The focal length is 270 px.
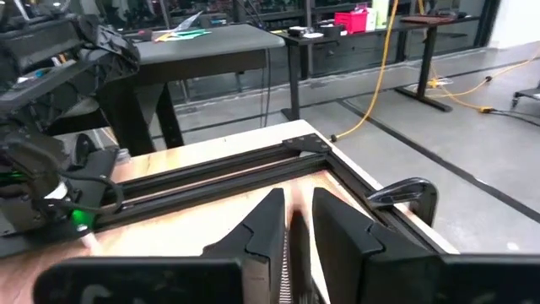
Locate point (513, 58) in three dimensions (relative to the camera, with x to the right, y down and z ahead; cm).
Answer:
(319.9, -126.0, 363.7)

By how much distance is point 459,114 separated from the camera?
2433 millimetres

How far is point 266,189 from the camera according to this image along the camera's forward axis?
0.370m

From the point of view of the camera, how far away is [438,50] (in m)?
4.074

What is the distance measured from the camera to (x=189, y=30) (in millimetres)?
865

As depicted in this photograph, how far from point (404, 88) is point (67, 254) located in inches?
133.45

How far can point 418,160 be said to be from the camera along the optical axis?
1.887 meters

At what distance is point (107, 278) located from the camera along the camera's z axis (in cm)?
3.5

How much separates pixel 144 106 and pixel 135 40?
9.51 inches

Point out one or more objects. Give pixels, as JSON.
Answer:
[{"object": "pen", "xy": [299, 251]}]

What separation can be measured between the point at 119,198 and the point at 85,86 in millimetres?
174

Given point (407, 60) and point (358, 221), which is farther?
point (407, 60)

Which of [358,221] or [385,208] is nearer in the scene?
[358,221]

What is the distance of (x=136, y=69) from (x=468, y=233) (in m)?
1.560

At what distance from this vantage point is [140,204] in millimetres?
344

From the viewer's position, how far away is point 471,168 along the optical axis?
1.759 m

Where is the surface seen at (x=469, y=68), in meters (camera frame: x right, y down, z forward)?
(2.480, -1.067, 3.449)
